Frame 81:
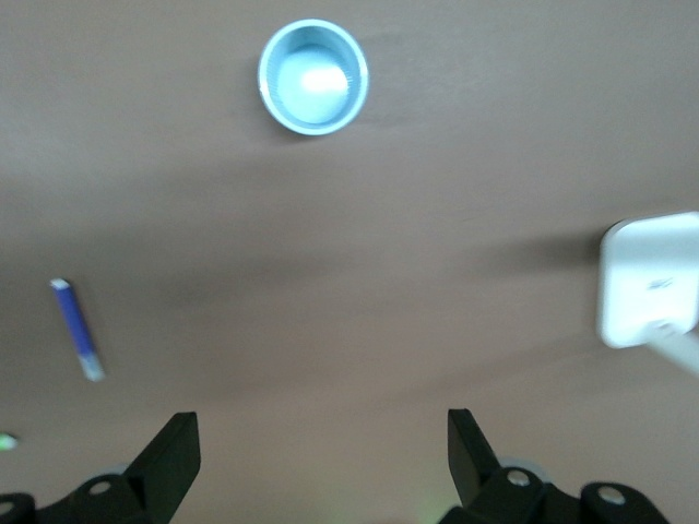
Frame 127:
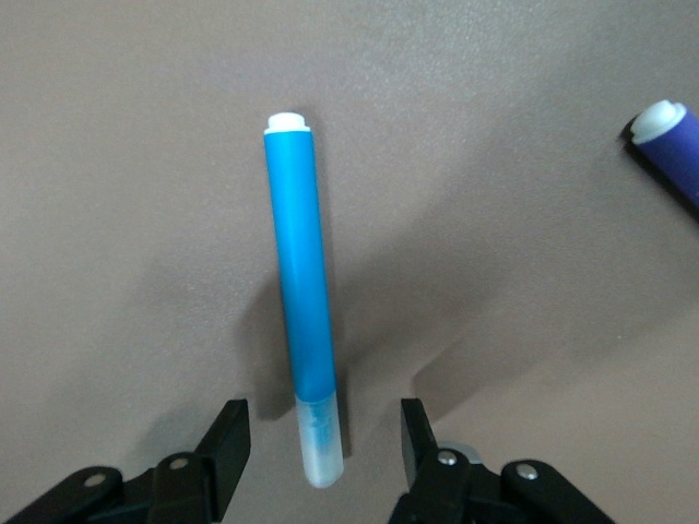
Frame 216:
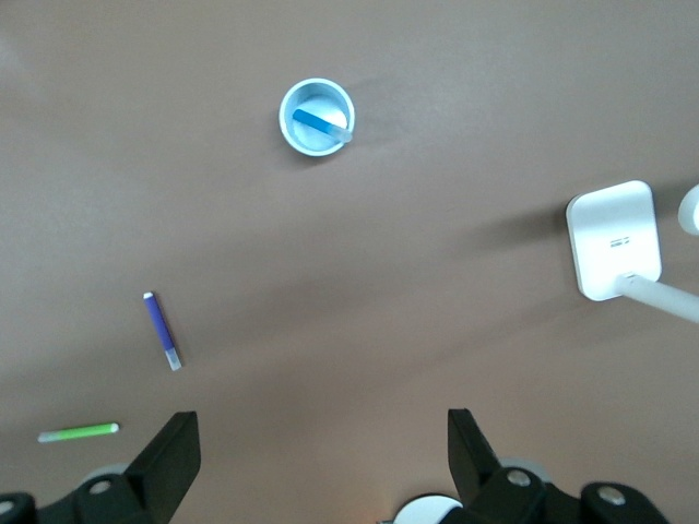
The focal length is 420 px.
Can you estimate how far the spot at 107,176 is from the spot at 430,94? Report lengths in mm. The distance from the spot at 430,94 to the spot at 107,176 is 484 mm.
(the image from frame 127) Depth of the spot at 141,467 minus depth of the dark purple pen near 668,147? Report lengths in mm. Behind the dark purple pen near 668,147, at a greater camera distance, sits the spot at 141,467, by 47 mm.
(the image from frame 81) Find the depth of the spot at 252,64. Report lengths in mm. The distance from the camera to the spot at 252,64 is 431 mm.
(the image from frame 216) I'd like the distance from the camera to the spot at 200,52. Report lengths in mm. The distance from the camera to the spot at 200,52 is 579 mm.
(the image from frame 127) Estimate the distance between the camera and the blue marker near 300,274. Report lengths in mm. The range from the camera to the blue marker near 300,274 is 139 mm.
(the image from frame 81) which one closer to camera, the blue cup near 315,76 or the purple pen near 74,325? Looking at the blue cup near 315,76 and the purple pen near 74,325, the camera sits closer to the blue cup.
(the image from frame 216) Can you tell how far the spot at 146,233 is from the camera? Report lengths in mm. The spot at 146,233 lies at roughly 636 mm from the camera.
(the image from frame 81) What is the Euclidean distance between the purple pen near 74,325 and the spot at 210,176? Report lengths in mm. Going straight from the purple pen near 74,325 to the spot at 210,176 covers 247 mm.
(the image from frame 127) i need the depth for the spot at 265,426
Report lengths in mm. The camera sees the spot at 265,426 at a depth of 166 mm.
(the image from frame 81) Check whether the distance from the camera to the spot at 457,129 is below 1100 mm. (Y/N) Y
